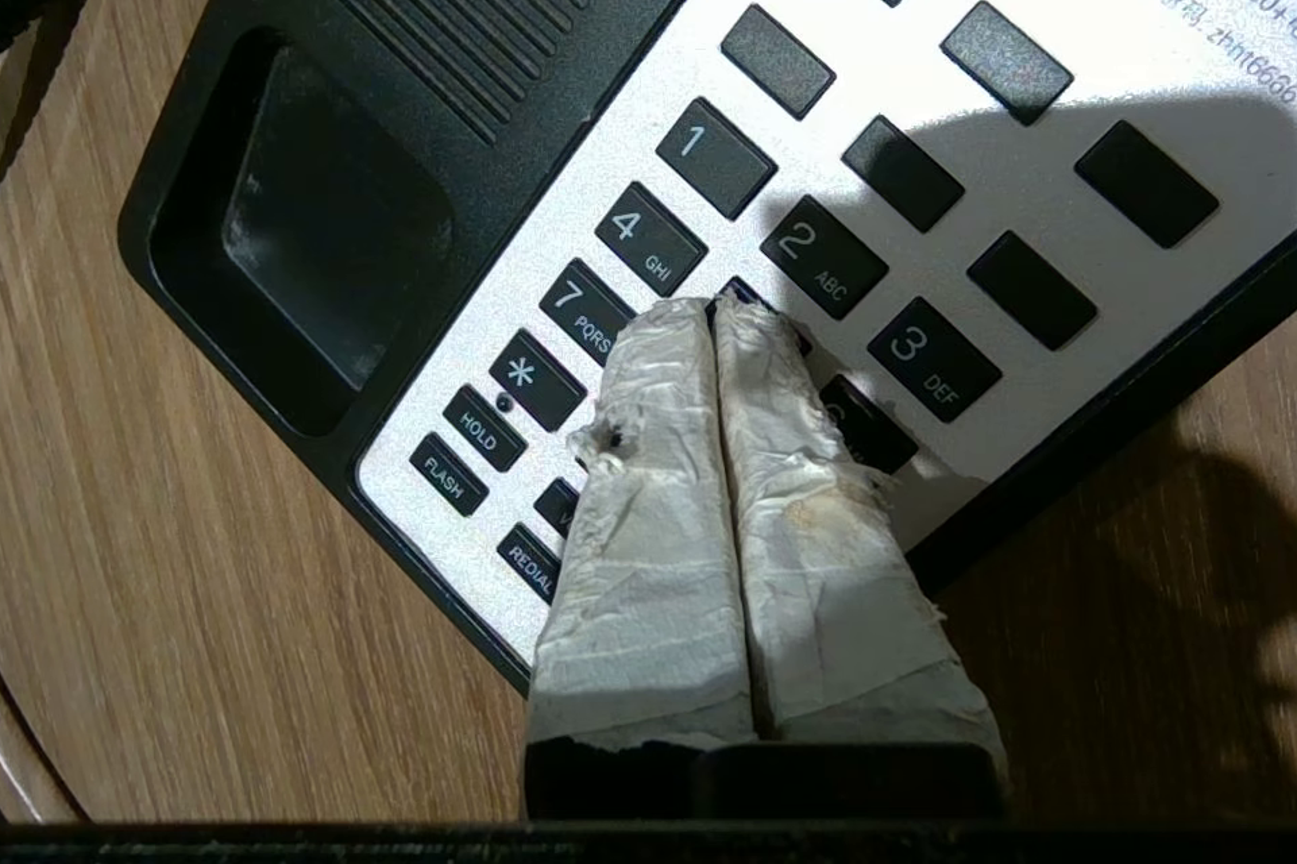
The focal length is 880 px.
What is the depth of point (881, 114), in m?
0.113
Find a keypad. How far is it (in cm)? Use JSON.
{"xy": [813, 247], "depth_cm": 12.1}
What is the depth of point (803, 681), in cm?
7.1
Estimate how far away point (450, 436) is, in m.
0.154
